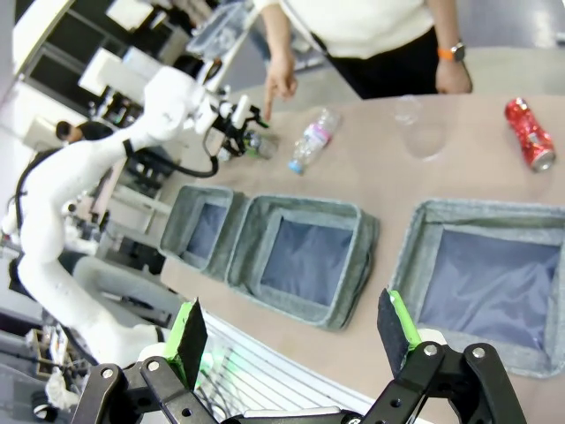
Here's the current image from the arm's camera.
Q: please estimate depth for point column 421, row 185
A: about 55.9 cm
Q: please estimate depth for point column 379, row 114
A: about 68.0 cm
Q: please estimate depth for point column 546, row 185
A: about 39.8 cm
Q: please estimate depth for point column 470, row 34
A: about 147.3 cm
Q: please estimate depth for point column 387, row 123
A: about 65.8 cm
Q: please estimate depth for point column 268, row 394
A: about 76.2 cm
